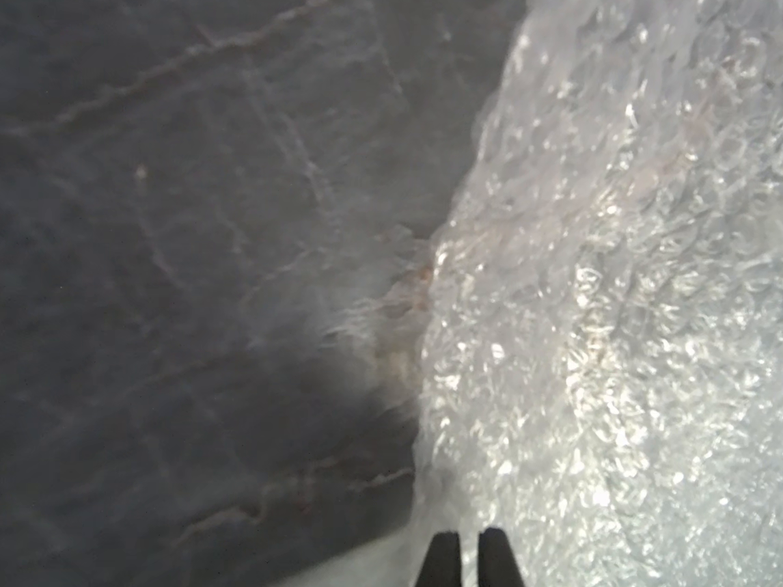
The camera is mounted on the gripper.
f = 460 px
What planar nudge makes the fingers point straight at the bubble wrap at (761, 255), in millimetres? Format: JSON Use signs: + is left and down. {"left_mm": -72, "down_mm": -47}
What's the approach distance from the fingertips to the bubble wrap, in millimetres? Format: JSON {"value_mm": 39}
